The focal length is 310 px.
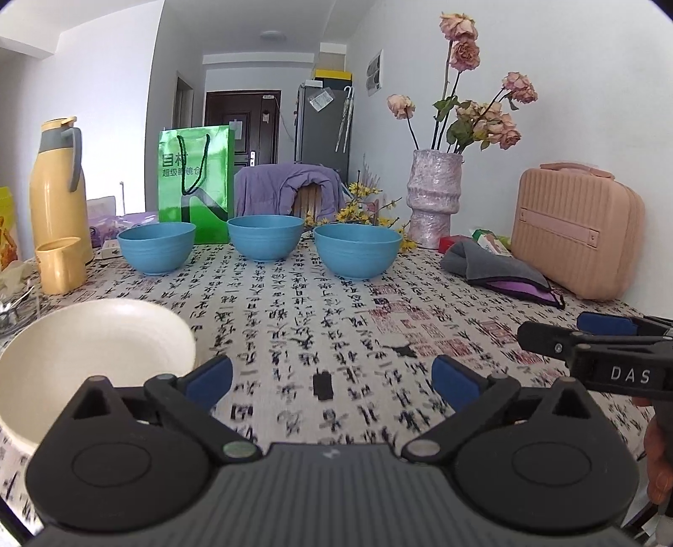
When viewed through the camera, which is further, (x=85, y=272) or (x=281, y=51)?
(x=281, y=51)

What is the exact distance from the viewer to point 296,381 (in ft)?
0.85

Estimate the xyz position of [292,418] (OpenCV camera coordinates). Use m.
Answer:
(-0.030, 0.102, 0.215)

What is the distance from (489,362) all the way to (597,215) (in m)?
0.37

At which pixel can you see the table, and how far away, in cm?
[337, 320], 37.0 cm

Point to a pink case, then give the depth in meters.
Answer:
(578, 229), 0.443 meters

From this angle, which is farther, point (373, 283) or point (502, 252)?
point (502, 252)

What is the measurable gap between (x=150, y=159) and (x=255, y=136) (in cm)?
229.5

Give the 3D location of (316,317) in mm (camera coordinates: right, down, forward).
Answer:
(-19, 44, 374)

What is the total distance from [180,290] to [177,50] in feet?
11.83

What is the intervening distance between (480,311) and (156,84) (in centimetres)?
321.5

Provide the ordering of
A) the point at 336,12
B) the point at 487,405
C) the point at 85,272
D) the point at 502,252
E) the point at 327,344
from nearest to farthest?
the point at 487,405 → the point at 327,344 → the point at 85,272 → the point at 502,252 → the point at 336,12

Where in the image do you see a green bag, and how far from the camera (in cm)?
(196, 181), 61.9 cm

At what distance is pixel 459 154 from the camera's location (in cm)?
65.3

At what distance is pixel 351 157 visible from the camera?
2971 millimetres

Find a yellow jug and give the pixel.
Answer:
[59,189]

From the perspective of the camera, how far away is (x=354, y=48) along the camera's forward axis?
105.51 inches

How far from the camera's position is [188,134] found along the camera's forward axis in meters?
0.58

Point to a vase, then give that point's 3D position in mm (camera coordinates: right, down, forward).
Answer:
(433, 196), at (232, -193, 678)

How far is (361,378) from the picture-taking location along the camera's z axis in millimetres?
268

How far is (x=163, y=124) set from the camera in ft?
8.56

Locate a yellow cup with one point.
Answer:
(61, 265)

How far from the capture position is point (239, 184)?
49.48 inches
